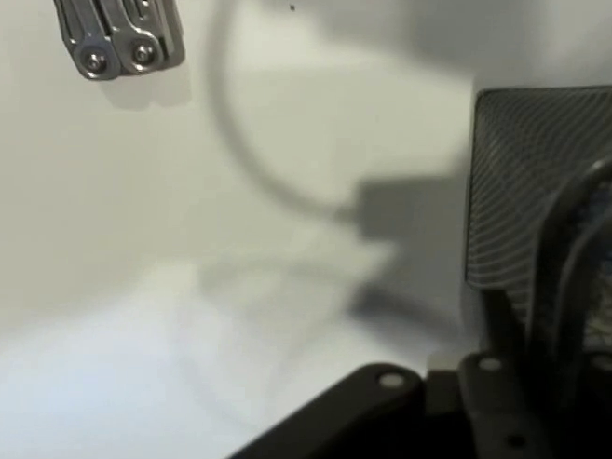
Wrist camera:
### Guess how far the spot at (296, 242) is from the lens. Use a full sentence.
The spot at (296, 242) lies at roughly 29.7 centimeters from the camera.

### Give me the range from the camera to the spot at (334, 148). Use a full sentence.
From the lens, the spot at (334, 148) is about 28.0 centimeters away.

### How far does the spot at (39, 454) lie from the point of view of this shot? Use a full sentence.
The spot at (39, 454) has a depth from the camera of 33.9 centimeters.

